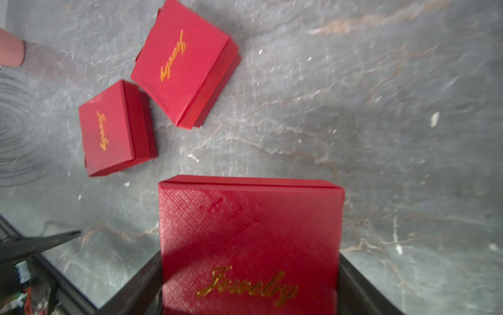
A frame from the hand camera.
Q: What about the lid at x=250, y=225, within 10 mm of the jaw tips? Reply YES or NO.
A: NO
